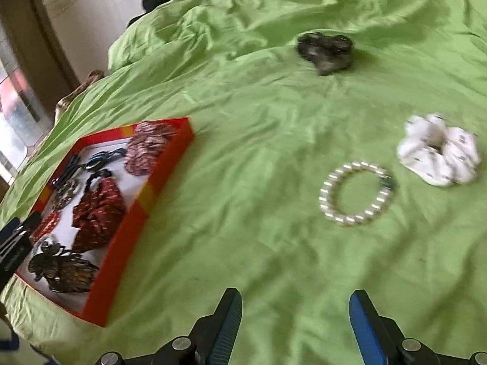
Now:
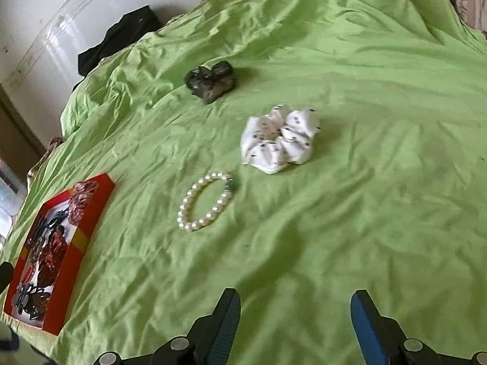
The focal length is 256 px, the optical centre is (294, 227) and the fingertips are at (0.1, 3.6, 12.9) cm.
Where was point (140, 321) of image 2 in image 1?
[277, 333]
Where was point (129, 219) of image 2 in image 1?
[234, 187]
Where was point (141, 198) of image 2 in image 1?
[253, 163]
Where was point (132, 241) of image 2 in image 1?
[245, 218]
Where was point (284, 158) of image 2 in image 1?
[453, 175]
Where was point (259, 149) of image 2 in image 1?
[426, 155]
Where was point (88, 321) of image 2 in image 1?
[169, 317]
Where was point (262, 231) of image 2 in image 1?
[436, 247]
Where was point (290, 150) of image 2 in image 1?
[460, 170]
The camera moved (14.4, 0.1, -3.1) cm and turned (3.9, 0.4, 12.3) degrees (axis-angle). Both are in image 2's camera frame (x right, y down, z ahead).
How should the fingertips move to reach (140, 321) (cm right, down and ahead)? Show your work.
Same point in image 1: (277, 333)
Lens distortion: too large to triangulate
Depth by eye ≈ 18.9 cm
Right of the camera ≈ -13.9 cm
Down from the camera ≈ 8.4 cm
Offset = (right, down, depth) - fingertips = (-13.9, 8.4, 18.9) - (0.1, 3.6, 12.9) = (-14.0, 4.8, 6.0) cm
Is that point where the fingertips would close? no
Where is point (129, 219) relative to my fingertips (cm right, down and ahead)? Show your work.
Same point in image 1: (234, 187)
Lens distortion: too large to triangulate
Depth by eye ≈ 27.7 cm
Right of the camera ≈ -21.1 cm
Down from the camera ≈ -1.0 cm
Offset = (right, down, depth) - fingertips = (-21.1, -1.0, 27.7) - (0.1, 3.6, 12.9) = (-21.2, -4.6, 14.8) cm
Is that point where the fingertips would close? no
